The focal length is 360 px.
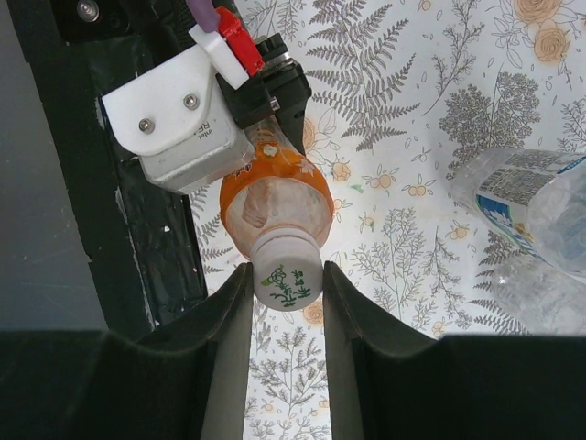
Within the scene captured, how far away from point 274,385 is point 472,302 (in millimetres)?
239

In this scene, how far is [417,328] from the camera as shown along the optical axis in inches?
15.34

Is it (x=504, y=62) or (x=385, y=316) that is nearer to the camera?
(x=385, y=316)

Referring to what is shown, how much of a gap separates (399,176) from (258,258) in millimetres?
243

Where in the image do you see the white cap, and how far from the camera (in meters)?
[287,282], 0.143 meters

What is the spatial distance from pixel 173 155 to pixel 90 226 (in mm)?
286

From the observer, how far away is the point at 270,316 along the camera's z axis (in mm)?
395

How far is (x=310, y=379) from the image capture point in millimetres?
414

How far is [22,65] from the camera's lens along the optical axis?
1.117 feet

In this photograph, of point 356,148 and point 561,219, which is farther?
point 356,148

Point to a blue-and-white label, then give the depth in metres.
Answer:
(526,188), 0.225 metres

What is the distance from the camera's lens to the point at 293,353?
1.331 ft

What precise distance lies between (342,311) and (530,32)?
34.9 centimetres

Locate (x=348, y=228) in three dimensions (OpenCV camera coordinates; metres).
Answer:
(0.056, 0.005, 0.365)

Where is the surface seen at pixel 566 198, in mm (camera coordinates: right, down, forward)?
(157, -15, 204)

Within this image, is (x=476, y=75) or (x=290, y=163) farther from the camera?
(x=476, y=75)

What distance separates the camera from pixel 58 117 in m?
0.351

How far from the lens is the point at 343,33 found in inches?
12.55

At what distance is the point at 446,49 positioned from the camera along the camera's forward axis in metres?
0.318
